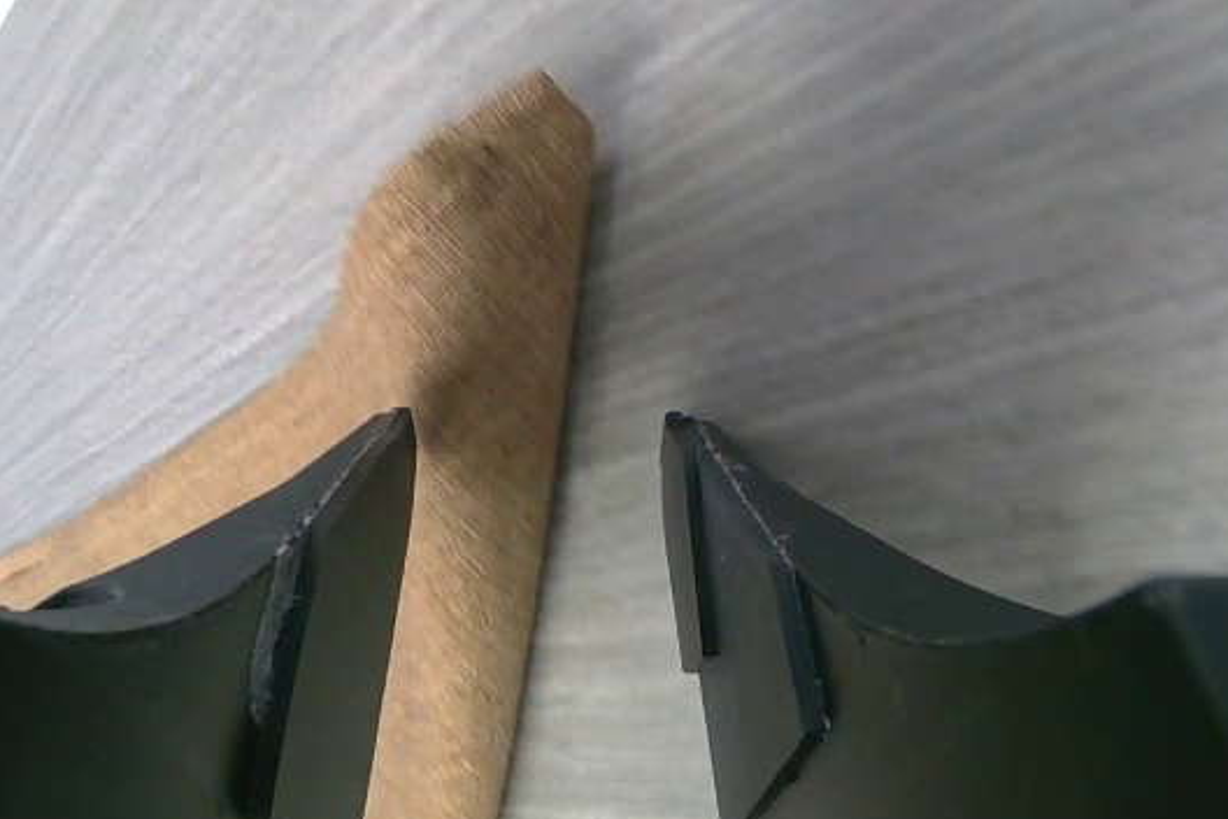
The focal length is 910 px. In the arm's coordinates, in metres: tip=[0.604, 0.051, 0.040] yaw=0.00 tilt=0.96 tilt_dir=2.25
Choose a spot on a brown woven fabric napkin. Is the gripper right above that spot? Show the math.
Brown woven fabric napkin: at (452, 322)
Going straight down, the gripper lands at: (606, 420)
Offset right in the picture ≈ -0.013 m
Offset up in the picture ≈ 0.020 m
Picture right, in the arm's axes = (cos(yaw), sin(yaw)) = (cos(0.00), sin(0.00)) = (1.000, 0.000)
Picture up, in the arm's axes = (-sin(yaw), cos(yaw)) = (0.000, 1.000)
Move = offset right × picture right + offset up × picture up = -0.013 × (1.000, 0.000) + 0.020 × (0.000, 1.000) = (-0.013, 0.020) m
Goal = tip + move = (0.604, 0.051) + (-0.013, 0.020) = (0.591, 0.071) m
Distance to move = √((-0.013)² + 0.020²) = 0.024 m
Lined up (within 0.02 m)? 0.024 ≥ 0.02, so no
